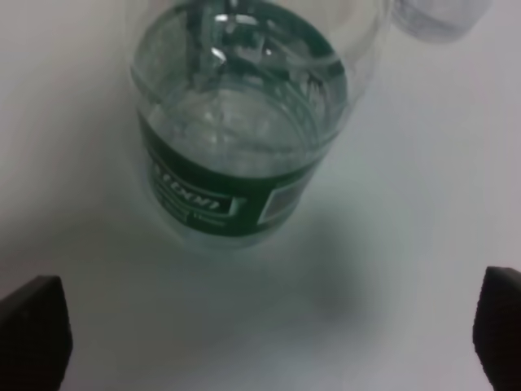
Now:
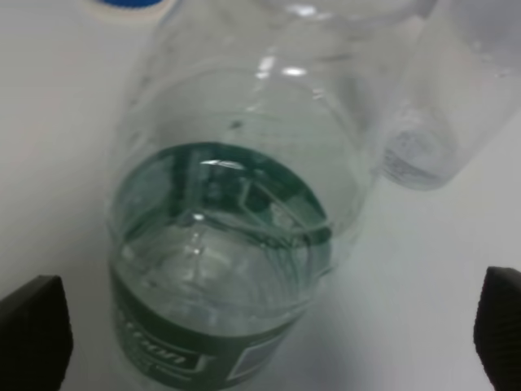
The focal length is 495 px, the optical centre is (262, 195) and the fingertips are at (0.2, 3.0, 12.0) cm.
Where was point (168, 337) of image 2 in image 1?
[202, 183]
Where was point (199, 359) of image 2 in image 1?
[231, 203]
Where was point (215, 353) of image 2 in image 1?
[245, 196]
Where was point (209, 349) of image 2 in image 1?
[240, 192]
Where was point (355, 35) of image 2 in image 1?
out of view
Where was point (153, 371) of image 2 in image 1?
[191, 220]
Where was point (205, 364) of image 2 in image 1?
[237, 207]
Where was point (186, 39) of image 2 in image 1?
out of view
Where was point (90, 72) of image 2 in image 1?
out of view
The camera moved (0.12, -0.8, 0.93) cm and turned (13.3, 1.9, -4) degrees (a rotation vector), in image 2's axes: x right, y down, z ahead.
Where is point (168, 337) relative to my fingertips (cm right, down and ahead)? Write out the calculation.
Same point in image 1: (202, 183)
Lens distortion: small
Corrected for the turn = (202, 183) rotated by (-13.3, -1.9, 4) degrees = (181, 295)
Disparity in y = 295 − 337 = -42 px
Pixels from centre = 295 − 195 = 100 px
Depth = (focal length × move down − pixels from centre × move ahead) / disparity = (495 × (-0.8) − 100 × 0.93) / (-42) = (-396 − 93) / (-42) = -489 / (-42) = 11.6 cm
Right of the camera = (x − centre x) × depth / focal length = (168 − 262) × 11.6 / 495 = -2.2 cm
Down from the camera = (y − centre y) × depth / focal length = (337 − 195) × 11.6 / 495 = 3.3 cm
From the fingertips = (right, down, depth) − fingertips = (-2.2, 3.3, 11.6) − (0.2, 3.0, 12.0) = (-2.4, 0.3, -0.4) cm
Is that point where the fingertips would close? maybe
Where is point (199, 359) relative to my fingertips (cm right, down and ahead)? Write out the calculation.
Same point in image 1: (231, 203)
Lens distortion: small
Corrected for the turn = (231, 203) rotated by (-13.3, -1.9, 4) degrees = (209, 318)
Disparity in y = 318 − 359 = -41 px
Pixels from centre = 318 − 195 = 123 px
Depth = (focal length × move down − pixels from centre × move ahead) / disparity = (495 × (-0.8) − 123 × 0.93) / (-41) = (-396 − 114.39) / (-41) = -510.39 / (-41) = 12.4 cm
Right of the camera = (x − centre x) × depth / focal length = (199 − 262) × 12.4 / 495 = -1.6 cm
Down from the camera = (y − centre y) × depth / focal length = (359 − 195) × 12.4 / 495 = 4.1 cm
From the fingertips = (right, down, depth) − fingertips = (-1.6, 4.1, 12.4) − (0.2, 3.0, 12.0) = (-1.8, 1.1, 0.4) cm
Is that point where the fingertips would close? maybe
